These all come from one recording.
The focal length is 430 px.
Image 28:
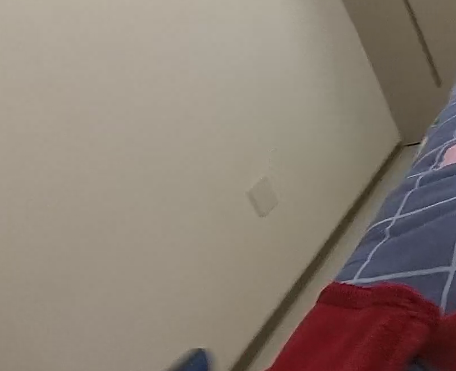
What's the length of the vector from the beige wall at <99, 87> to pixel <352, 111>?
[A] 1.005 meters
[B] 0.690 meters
A
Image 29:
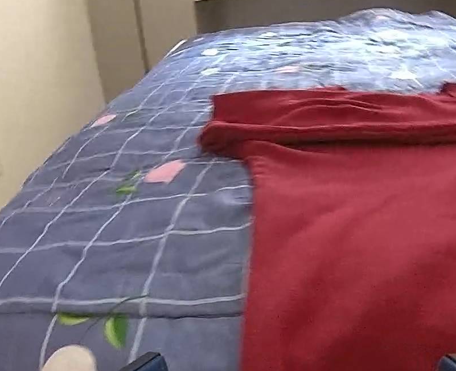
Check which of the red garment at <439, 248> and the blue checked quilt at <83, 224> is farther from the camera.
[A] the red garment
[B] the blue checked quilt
B
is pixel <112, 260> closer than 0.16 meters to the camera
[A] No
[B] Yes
A
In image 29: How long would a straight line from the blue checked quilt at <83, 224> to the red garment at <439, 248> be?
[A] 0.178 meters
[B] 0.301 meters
B
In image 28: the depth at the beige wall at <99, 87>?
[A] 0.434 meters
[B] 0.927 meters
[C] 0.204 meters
B
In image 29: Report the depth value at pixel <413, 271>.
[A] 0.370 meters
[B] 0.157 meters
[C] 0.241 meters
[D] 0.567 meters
C
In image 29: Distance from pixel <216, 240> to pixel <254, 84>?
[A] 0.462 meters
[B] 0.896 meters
A
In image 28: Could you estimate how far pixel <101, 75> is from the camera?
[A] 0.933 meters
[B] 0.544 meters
A
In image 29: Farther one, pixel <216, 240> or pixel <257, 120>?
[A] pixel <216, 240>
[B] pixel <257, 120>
B
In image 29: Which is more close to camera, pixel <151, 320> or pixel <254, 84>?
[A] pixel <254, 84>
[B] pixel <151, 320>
B
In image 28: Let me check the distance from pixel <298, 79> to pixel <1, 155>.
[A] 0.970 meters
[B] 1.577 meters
A
